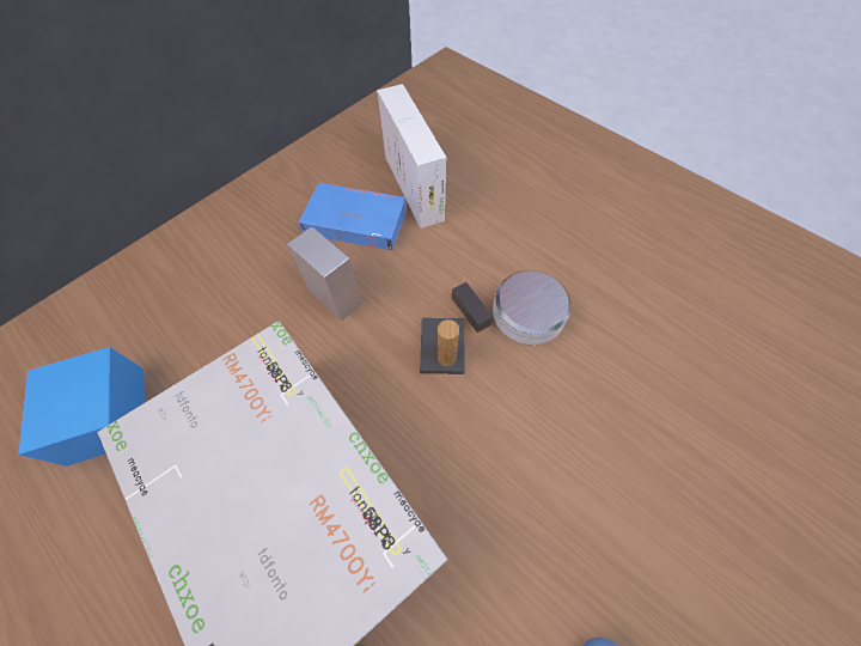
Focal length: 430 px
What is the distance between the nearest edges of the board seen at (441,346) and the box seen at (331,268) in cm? 7.6 cm
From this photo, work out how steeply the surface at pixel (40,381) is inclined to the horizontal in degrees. 0°
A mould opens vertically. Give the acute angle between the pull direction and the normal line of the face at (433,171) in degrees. 90°
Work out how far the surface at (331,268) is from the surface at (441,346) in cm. 13.6 cm
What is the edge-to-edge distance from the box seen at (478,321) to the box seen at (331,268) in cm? 10.8 cm
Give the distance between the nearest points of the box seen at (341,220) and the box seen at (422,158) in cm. 0.6 cm
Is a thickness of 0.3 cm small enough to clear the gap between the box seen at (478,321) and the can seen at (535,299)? yes
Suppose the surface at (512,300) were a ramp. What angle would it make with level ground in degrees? 0°
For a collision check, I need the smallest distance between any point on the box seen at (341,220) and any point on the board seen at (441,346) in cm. 11.3 cm
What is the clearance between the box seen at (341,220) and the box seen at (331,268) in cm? 5.4 cm
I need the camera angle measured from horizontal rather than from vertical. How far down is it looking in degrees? 61°
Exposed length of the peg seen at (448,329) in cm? 6.7 cm
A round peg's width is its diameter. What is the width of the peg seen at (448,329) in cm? 2.1 cm
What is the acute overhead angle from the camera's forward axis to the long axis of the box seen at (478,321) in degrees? 30°
